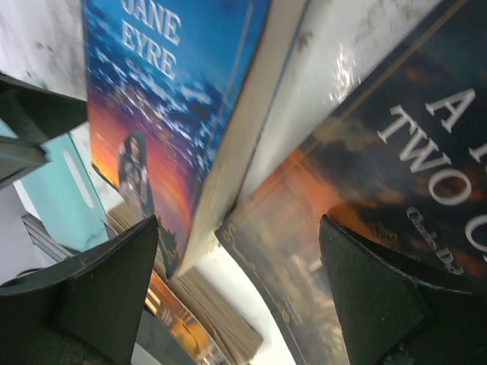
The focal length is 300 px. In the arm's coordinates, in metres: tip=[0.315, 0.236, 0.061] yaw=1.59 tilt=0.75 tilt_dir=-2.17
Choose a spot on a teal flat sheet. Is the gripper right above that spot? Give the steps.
Teal flat sheet: pixel (53, 191)
Spot straight below the gripper: (270, 201)
Gap right in the picture ≈ -0.409 m
Gap up in the picture ≈ -0.128 m (measured in the arm's xy plane; from this camera angle, the point appears above the landing spot)
Picture right, in the arm's axes = (cos(yaw), sin(yaw)) = (cos(1.59), sin(1.59)) = (-0.019, 1.000)
Picture up, in the arm's axes = (-sin(yaw), cos(yaw)) = (-1.000, -0.019)
Move = gap right * picture right + gap up * picture up = -0.409 * (-0.019, 1.000) + (-0.128) * (-1.000, -0.019) = (0.136, -0.407) m
New position = tip + move = (0.315, 0.236) + (0.136, -0.407) = (0.451, -0.171) m
Length of the move = sqrt(0.136^2 + (-0.407)^2) = 0.429 m
Lined up (within 0.02 m)? 0.429 >= 0.02, so no
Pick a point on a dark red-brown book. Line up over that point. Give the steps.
Dark red-brown book: pixel (191, 320)
Spot straight below the gripper: (270, 201)
Gap right in the picture ≈ -0.079 m
Gap up in the picture ≈ -0.155 m
Picture right, in the arm's axes = (cos(yaw), sin(yaw)) = (cos(1.59), sin(1.59)) = (-0.019, 1.000)
Picture up, in the arm's axes = (-sin(yaw), cos(yaw)) = (-1.000, -0.019)
Move = gap right * picture right + gap up * picture up = -0.079 * (-0.019, 1.000) + (-0.155) * (-1.000, -0.019) = (0.157, -0.076) m
New position = tip + move = (0.315, 0.236) + (0.157, -0.076) = (0.472, 0.160) m
Length of the move = sqrt(0.157^2 + (-0.076)^2) = 0.174 m
Lined up before moving (within 0.02 m)? 0.174 >= 0.02, so no
